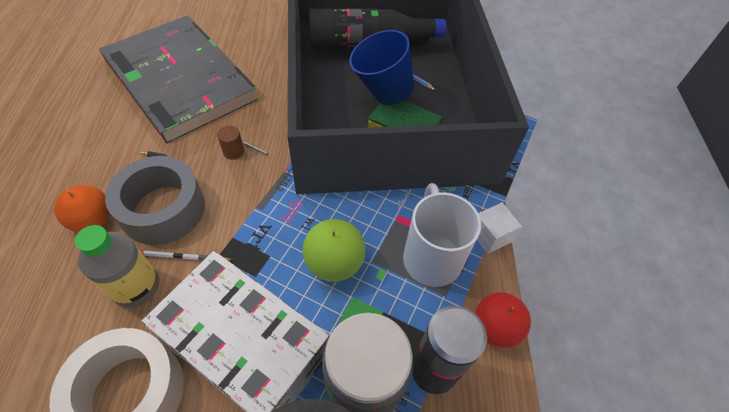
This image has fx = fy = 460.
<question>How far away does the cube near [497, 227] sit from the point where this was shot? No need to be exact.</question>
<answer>58 cm, roughly.</answer>
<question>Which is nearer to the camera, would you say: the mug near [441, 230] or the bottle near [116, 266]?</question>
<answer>The bottle is nearer.</answer>
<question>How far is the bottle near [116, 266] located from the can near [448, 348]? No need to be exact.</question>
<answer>It's about 35 cm.</answer>
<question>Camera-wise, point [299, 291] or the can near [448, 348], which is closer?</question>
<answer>The can near [448, 348] is closer to the camera.</answer>
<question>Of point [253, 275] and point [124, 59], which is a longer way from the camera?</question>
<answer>That would be point [124, 59].</answer>
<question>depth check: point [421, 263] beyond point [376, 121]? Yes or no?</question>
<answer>no</answer>
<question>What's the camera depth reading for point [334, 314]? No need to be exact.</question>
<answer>55 cm.</answer>
